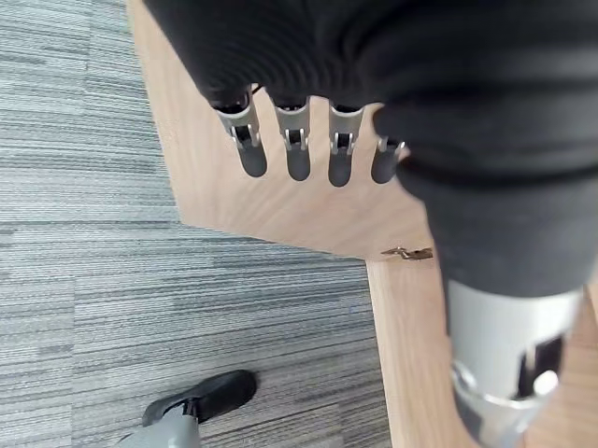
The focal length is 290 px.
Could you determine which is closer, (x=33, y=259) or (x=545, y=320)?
(x=545, y=320)

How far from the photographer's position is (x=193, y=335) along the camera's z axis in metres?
0.527

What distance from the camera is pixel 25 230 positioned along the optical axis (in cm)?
48.2

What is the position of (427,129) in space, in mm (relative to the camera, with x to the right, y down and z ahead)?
(23, -21, 55)

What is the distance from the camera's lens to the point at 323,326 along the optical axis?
0.610m

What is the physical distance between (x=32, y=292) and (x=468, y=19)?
63.5 centimetres

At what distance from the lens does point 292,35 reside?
0.206ft

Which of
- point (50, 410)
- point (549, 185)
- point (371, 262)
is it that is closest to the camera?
point (549, 185)

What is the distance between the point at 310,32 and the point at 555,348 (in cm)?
9.0

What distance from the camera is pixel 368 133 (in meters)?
0.202

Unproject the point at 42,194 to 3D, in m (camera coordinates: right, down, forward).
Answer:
(-0.449, -0.081, 0.501)

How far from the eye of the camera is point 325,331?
24.00 inches

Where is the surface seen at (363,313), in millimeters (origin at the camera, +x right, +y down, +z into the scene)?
(130, 160, 648)

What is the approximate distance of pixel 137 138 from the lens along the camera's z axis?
0.568 metres

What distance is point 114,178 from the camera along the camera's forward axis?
1.773 ft

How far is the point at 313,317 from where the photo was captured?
1.991 feet

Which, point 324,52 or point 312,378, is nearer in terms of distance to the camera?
point 324,52

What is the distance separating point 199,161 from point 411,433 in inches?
24.99

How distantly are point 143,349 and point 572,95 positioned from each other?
1.933 ft

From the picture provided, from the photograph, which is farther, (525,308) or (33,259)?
(33,259)

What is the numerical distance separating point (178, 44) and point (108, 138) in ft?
1.987

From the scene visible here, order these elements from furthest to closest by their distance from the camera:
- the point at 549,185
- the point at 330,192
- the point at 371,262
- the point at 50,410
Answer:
1. the point at 371,262
2. the point at 50,410
3. the point at 330,192
4. the point at 549,185

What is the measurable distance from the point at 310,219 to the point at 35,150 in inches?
19.86
